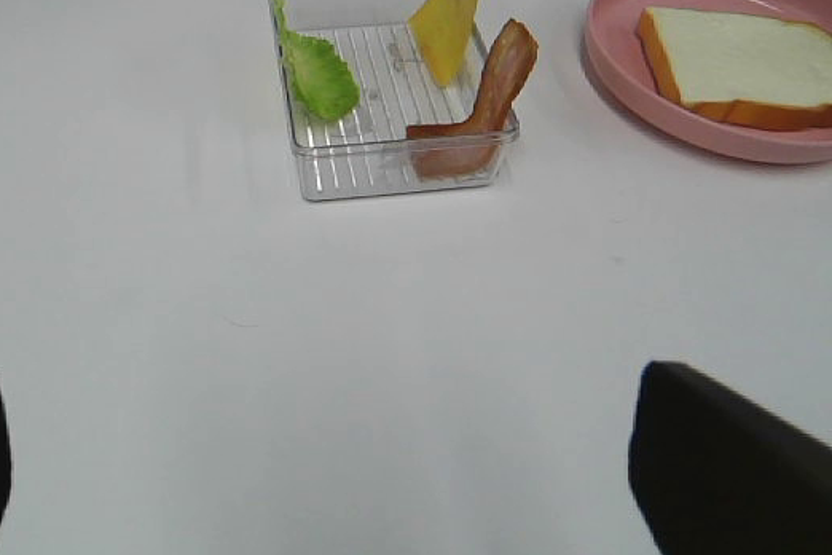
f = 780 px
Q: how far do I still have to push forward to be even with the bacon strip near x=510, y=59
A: roughly 35.9cm
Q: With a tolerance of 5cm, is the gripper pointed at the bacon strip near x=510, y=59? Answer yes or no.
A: no
